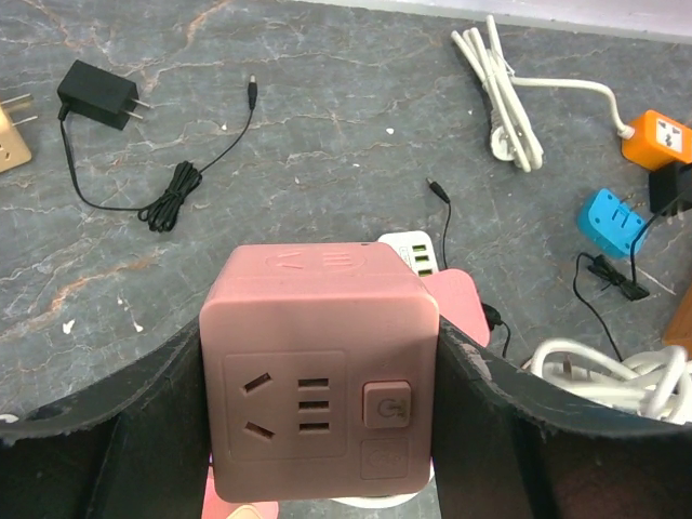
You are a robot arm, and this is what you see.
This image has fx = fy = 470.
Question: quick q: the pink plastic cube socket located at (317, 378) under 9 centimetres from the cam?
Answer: no

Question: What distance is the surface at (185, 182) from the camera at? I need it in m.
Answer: 0.370

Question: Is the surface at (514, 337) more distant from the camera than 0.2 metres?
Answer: yes

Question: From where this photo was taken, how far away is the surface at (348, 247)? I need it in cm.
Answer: 16.2

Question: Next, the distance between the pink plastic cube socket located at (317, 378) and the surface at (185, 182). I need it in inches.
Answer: 11.7

